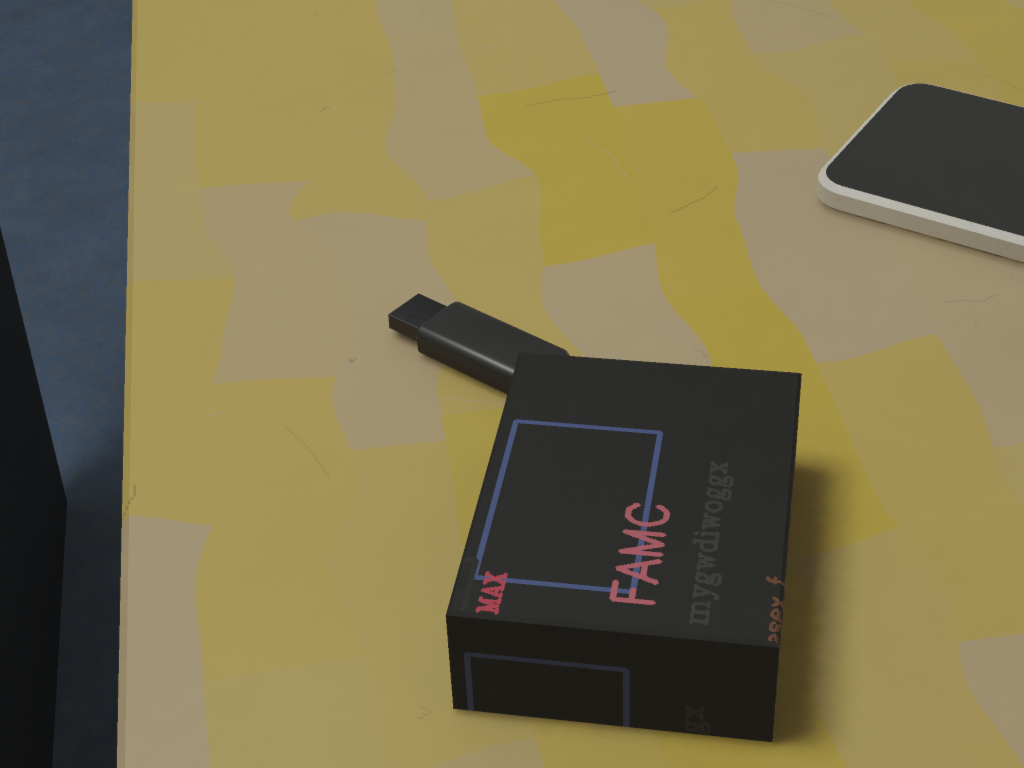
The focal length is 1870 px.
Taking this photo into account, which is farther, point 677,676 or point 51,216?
point 51,216

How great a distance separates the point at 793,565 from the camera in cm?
41.1

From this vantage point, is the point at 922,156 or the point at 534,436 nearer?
the point at 534,436

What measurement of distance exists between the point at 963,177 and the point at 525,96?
0.458 ft

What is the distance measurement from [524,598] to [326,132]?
0.792ft

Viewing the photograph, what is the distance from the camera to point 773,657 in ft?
1.166

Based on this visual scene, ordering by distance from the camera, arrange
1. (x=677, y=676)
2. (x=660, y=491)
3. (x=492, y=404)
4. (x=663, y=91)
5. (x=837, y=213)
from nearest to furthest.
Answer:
(x=677, y=676)
(x=660, y=491)
(x=492, y=404)
(x=837, y=213)
(x=663, y=91)

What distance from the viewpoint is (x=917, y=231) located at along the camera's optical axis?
51.0 centimetres

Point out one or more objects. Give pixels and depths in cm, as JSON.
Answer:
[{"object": "USB stick", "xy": [467, 339], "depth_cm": 46.6}]

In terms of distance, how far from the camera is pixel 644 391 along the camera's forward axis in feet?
1.364

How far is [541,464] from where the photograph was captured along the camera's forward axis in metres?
0.397

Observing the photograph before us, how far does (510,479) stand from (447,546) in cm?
3.4

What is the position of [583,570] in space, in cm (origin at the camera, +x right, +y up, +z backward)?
(1.4, -3.7, -37.1)

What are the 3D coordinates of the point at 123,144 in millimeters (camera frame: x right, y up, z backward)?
(-446, 275, -2144)

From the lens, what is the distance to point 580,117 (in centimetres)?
56.9

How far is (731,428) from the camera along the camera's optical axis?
1.327ft

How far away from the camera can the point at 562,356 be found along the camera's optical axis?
427 mm
